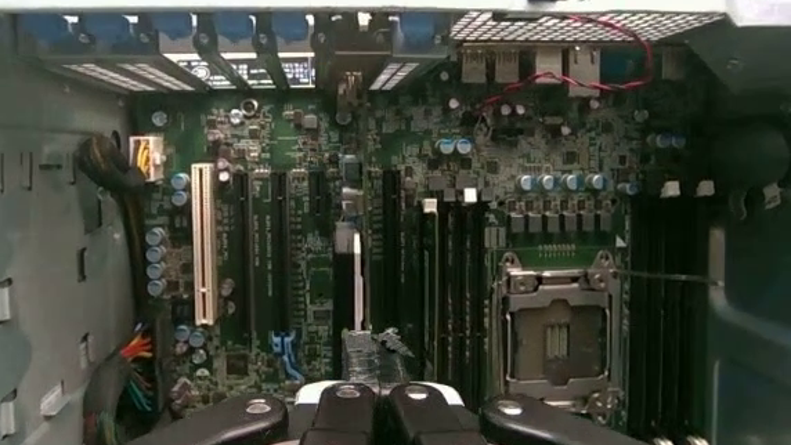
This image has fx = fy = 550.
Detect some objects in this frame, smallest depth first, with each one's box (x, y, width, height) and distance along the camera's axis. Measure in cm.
1. black cable bundle: [75, 134, 72, 178], 23.2 cm
2. metal expansion slot cover: [191, 163, 27, 162], 28.6 cm
3. black RAM slot: [418, 213, 22, 167], 28.7 cm
4. blue cable: [270, 332, 34, 49], 29.3 cm
5. black RAM slot: [232, 173, 24, 174], 29.5 cm
6. black RAM slot: [270, 173, 22, 159], 29.7 cm
7. black RAM slot: [434, 203, 18, 181], 30.0 cm
8. black RAM slot: [378, 170, 24, 158], 30.3 cm
9. black RAM slot: [401, 206, 26, 174], 30.4 cm
10. black RAM slot: [463, 206, 24, 206], 30.5 cm
11. black RAM slot: [448, 205, 21, 187], 30.6 cm
12. green computer motherboard: [134, 62, 567, 364], 30.7 cm
13. black RAM slot: [628, 198, 27, 240], 31.0 cm
14. black RAM slot: [643, 200, 24, 238], 31.3 cm
15. black RAM slot: [680, 198, 32, 236], 31.5 cm

